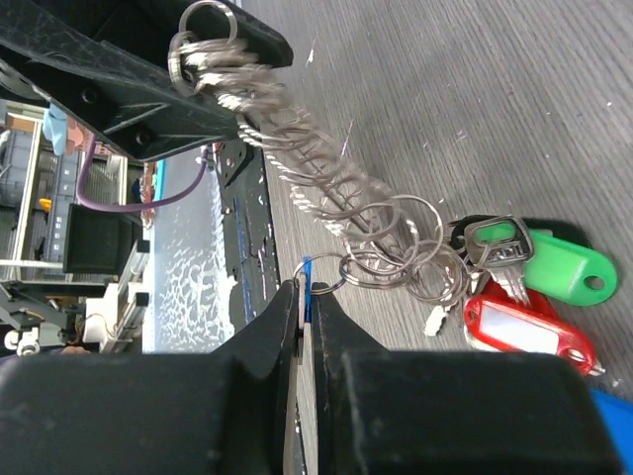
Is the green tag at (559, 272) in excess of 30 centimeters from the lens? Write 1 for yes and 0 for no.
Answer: 0
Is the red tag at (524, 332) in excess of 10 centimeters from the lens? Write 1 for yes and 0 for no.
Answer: 1
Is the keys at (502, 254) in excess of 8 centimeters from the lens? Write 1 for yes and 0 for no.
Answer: 1
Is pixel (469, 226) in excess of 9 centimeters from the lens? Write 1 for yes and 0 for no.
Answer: 1
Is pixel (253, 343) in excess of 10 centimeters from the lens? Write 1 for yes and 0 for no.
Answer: 0
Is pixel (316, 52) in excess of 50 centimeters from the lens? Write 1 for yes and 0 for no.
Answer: 0
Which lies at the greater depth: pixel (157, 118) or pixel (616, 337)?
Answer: It would be pixel (157, 118).
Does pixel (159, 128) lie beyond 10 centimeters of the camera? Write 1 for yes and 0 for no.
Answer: 1
